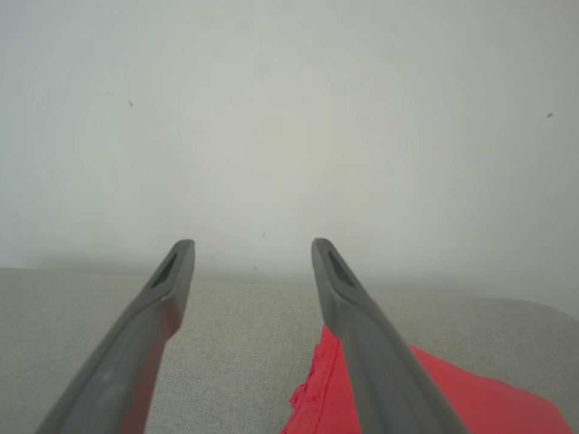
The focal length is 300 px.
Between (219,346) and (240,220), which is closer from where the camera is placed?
(219,346)

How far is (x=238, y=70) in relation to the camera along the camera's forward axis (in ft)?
1.25

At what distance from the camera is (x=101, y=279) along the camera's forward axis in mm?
447

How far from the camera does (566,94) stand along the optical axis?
0.35 metres

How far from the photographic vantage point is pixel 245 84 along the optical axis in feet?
1.28

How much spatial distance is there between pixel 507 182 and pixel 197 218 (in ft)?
1.55

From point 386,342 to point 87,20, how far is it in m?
0.51

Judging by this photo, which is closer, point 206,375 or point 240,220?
point 206,375

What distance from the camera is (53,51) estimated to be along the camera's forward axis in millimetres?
393

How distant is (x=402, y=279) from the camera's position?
53.4cm

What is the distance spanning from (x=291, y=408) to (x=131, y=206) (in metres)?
0.44

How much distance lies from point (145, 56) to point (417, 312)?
495mm

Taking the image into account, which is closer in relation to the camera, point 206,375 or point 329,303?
point 329,303

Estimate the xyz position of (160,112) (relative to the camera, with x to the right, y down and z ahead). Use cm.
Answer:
(-19.1, -15.6, 42.6)

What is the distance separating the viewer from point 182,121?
42.9 centimetres

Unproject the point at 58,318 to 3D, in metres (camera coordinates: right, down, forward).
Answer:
(-0.314, 0.139, 0.375)

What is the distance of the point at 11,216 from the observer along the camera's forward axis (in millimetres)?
603

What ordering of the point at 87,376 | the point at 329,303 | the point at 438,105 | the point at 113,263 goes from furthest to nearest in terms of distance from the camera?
the point at 113,263
the point at 438,105
the point at 329,303
the point at 87,376

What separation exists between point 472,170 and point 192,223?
0.45 metres

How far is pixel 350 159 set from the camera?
0.43 m

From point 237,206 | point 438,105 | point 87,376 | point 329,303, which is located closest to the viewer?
point 87,376

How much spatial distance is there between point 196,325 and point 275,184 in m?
0.23

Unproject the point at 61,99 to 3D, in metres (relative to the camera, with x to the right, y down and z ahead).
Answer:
(-0.361, -0.188, 0.434)
